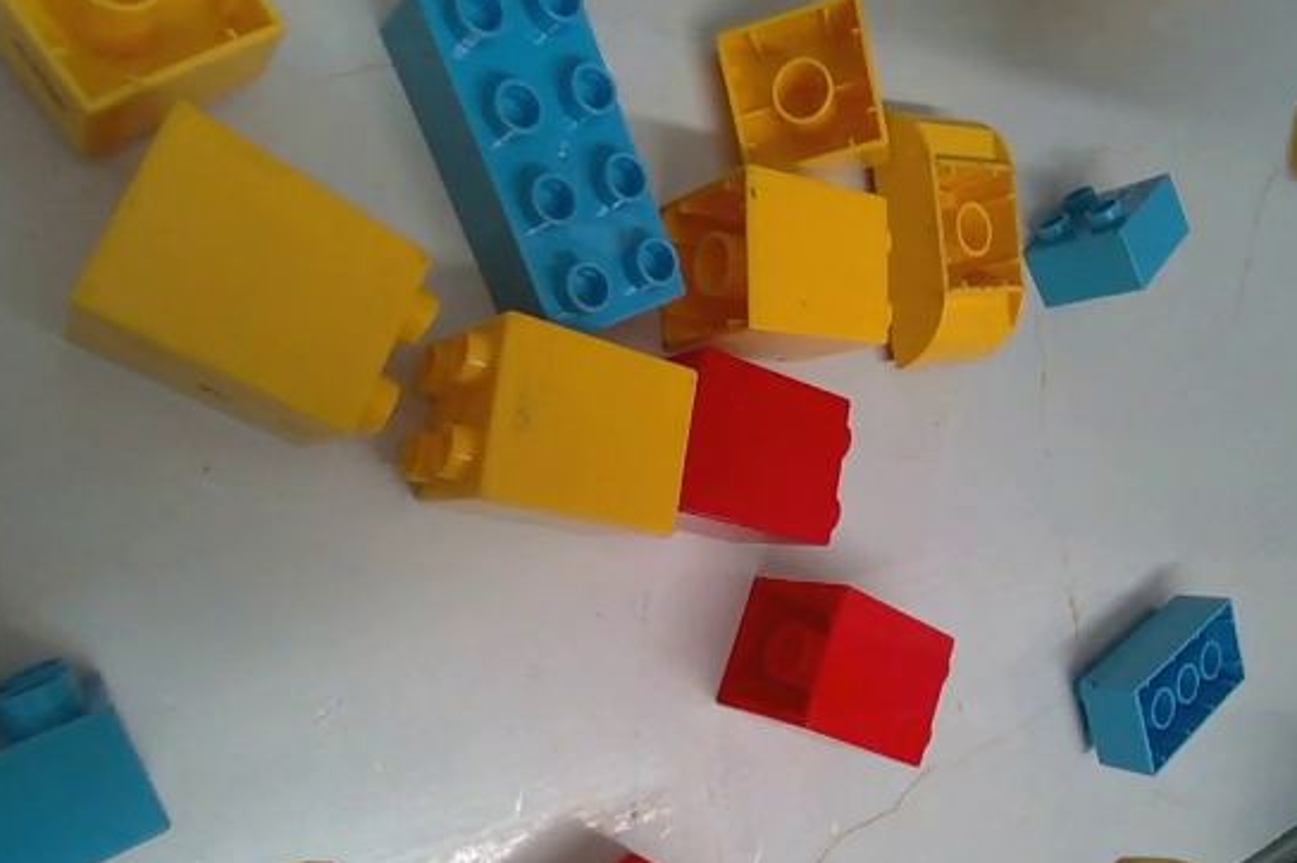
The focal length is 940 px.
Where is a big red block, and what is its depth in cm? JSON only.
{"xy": [830, 659], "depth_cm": 19.8}
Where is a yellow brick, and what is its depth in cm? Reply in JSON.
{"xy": [241, 287], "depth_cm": 13.0}
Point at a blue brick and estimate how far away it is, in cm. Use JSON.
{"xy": [506, 79], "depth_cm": 15.9}
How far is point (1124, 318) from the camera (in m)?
0.311
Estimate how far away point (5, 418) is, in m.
0.139
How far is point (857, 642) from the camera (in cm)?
20.2
